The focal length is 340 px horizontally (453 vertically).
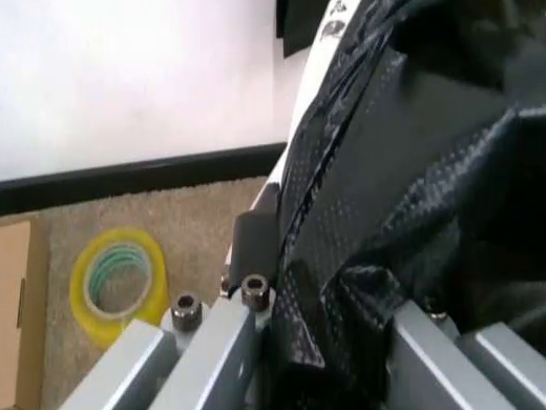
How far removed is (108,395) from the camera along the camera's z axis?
0.065 metres

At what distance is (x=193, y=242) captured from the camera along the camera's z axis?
1.740 feet

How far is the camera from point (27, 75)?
393 millimetres

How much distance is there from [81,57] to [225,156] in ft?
0.769

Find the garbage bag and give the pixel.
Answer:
(425, 161)

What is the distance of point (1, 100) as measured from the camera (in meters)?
0.402

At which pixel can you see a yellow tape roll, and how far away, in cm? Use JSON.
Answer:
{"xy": [119, 283], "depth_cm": 47.3}

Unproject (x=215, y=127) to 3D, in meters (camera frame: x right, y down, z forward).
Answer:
(-0.089, -0.090, 0.528)

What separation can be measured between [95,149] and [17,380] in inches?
9.59

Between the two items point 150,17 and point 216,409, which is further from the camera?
point 150,17

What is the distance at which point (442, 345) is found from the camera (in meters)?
0.074

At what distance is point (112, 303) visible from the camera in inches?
18.13

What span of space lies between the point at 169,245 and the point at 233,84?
0.208 m

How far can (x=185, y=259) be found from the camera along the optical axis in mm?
514

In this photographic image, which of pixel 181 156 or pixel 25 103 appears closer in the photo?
pixel 25 103

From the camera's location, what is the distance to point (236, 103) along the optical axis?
0.510 m

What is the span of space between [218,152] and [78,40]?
23.6cm

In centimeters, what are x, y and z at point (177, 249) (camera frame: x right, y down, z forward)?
(-14.7, 5.2, 52.0)

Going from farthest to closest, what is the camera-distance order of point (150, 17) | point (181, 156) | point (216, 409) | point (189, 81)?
point (181, 156), point (189, 81), point (150, 17), point (216, 409)
